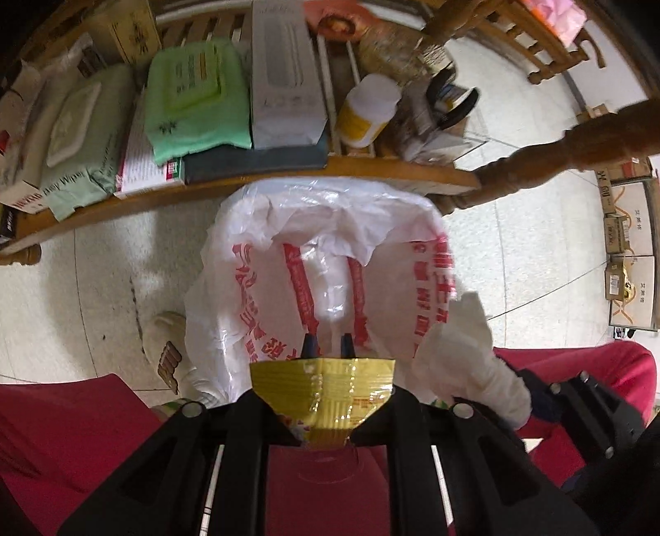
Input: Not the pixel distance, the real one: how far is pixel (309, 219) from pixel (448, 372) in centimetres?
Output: 19.0 centimeters
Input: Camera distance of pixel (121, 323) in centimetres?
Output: 35.4 centimeters
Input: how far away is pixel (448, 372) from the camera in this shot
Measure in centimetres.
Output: 10.2 centimeters
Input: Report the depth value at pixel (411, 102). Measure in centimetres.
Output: 21.9 centimeters
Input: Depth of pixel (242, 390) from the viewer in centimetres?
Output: 20.1 centimeters
